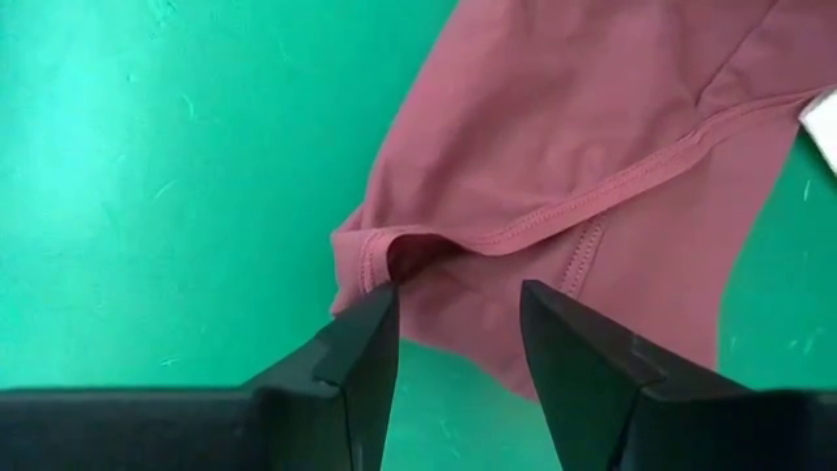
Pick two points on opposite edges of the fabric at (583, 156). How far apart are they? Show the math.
Actual size ≈ 10.7 cm
Endpoints: (415, 83), (749, 228)
Apparent size = √((749 - 415)² + (228 - 83)²) = 364 px
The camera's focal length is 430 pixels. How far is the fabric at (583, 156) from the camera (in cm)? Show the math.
Distance from the camera = focal length × actual size / apparent size = 430 × 10.7 / 364 = 12.6 cm
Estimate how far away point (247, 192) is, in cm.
13.2
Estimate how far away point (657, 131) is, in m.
0.121
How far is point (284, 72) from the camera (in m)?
0.130
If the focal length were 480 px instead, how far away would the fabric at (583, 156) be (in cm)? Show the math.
Distance from the camera = focal length × actual size / apparent size = 480 × 10.7 / 364 = 14.1 cm
